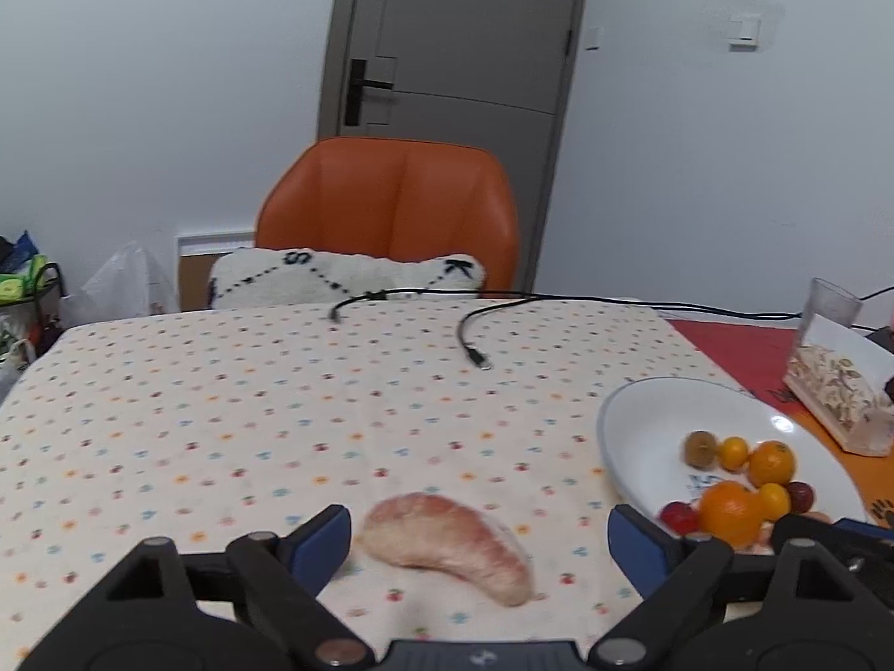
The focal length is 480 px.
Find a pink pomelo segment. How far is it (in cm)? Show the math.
Pixel: (450, 546)
Opposite edges: (367, 513), (533, 572)
Size in the image = √((533 - 367)² + (572 - 513)²) = 176 px
Physical size ≈ 8.9 cm
Depth = focal length × physical size / size in the image = 480 × 8.9 / 176 = 24.3 cm
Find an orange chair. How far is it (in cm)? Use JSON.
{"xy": [391, 217], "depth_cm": 83.9}
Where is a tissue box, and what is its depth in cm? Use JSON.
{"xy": [838, 397], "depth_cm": 39.8}
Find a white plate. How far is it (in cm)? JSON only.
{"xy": [642, 413], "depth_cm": 33.4}
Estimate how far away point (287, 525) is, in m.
0.24
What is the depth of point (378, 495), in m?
0.27
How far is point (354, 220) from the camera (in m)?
0.82
